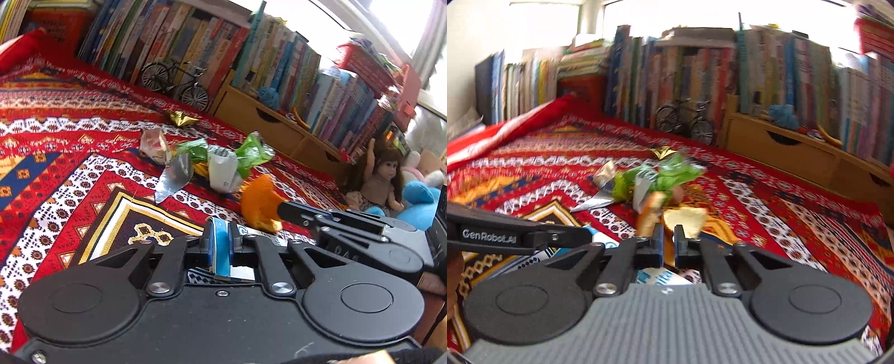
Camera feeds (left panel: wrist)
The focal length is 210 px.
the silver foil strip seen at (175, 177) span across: 2.9 cm
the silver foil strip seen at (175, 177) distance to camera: 21.6 cm
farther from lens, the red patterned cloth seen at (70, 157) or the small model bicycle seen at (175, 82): the small model bicycle
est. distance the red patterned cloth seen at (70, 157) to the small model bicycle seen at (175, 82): 33.3 cm
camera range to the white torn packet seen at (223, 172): 22.8 cm
